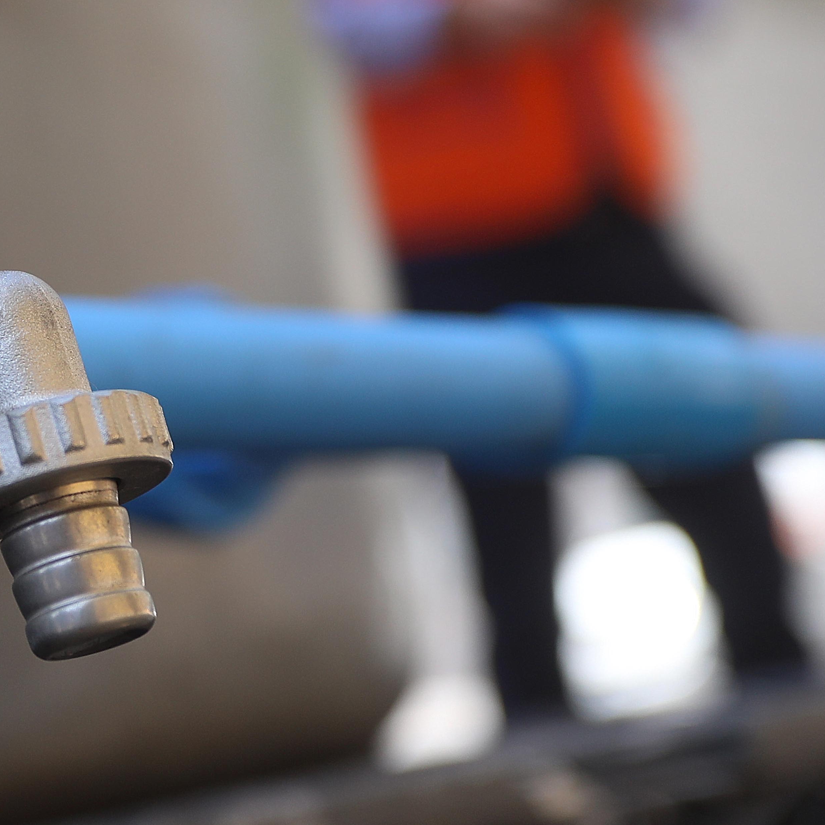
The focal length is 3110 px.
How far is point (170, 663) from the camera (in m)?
0.58
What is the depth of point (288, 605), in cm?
61.9
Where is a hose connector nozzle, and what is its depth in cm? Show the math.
Position in the image: (58, 511)
Opposite edges: (25, 404), (101, 650)
Span in the image = sqrt((101 - 25)^2 + (650 - 404)^2) = 257 px
Actual span: about 3.0 cm
Depth = focal length * actual span / span in the image = 3110 * 3.0 / 257 = 36.3 cm
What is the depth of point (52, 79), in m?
0.58
